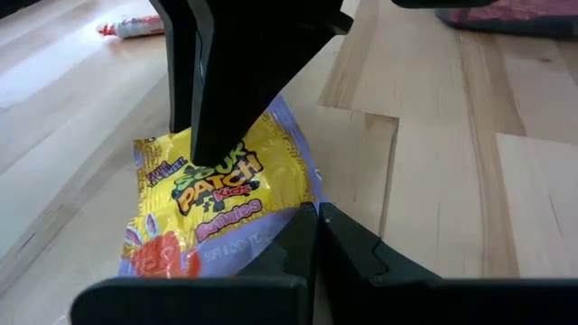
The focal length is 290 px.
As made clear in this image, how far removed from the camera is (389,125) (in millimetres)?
144

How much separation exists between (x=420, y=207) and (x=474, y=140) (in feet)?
0.161

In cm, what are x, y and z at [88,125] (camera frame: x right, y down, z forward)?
(-11.1, -2.2, 15.9)

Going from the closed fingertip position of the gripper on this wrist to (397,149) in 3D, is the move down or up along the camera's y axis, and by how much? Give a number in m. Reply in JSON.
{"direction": "up", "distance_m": 0.026}

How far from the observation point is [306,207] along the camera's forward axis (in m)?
0.103

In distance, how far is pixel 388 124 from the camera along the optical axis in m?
0.145

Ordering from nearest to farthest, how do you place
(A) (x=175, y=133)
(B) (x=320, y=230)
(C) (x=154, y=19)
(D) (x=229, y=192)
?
1. (B) (x=320, y=230)
2. (D) (x=229, y=192)
3. (A) (x=175, y=133)
4. (C) (x=154, y=19)

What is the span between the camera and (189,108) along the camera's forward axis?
14.0 cm

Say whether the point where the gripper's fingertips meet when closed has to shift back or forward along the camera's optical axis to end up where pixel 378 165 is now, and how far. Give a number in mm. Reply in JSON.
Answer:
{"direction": "forward", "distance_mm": 19}

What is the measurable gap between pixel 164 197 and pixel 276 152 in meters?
0.049

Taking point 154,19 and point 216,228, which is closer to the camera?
point 216,228

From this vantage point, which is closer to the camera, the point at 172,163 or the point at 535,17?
the point at 172,163

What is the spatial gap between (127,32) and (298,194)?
7.94 inches

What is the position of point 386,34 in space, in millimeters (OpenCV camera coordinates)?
(67, -91, 204)

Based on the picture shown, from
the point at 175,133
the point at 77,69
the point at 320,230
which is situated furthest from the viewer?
the point at 77,69

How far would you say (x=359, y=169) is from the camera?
0.128 meters

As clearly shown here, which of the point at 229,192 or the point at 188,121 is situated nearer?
the point at 229,192

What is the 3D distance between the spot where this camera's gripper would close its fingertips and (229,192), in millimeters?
35

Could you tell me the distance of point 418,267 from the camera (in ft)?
0.203

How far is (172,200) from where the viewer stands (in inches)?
4.51

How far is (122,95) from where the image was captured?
0.176m

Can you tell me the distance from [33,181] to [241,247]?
0.112 meters

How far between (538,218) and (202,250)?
0.403ft

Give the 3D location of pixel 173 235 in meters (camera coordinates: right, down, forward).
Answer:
(-0.042, 0.025, 0.105)

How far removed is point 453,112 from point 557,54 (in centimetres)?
9.2

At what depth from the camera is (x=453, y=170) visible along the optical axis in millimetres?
124

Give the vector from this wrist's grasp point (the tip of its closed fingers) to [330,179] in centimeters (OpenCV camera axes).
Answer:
(0.6, -1.3, 1.6)
